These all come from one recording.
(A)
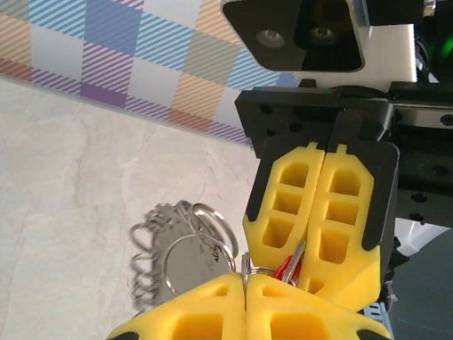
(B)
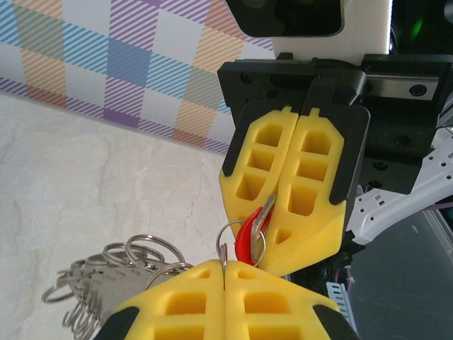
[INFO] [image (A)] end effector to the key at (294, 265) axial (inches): 0.9
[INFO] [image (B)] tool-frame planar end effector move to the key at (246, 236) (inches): 0.3 right, then 0.2 up
